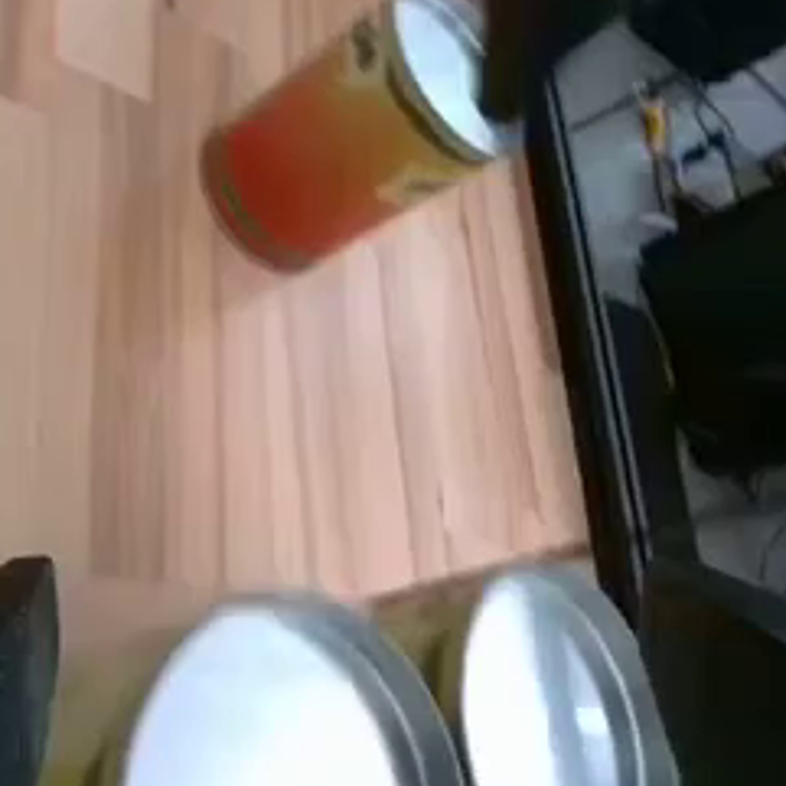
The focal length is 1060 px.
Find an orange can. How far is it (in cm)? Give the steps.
Location: (363, 135)
Edges: (306, 63), (414, 203)
Span in the image = sqrt((414 - 306)^2 + (203 - 63)^2) = 177 px
Physical span ≈ 5.9 cm
Depth = focal length * physical span / span in the image = 1060 * 5.9 / 177 = 35.3 cm
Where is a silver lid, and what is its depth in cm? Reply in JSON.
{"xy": [291, 784], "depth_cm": 15.4}
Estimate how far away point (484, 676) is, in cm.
18.9
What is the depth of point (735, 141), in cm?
322.7
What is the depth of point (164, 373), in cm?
35.2
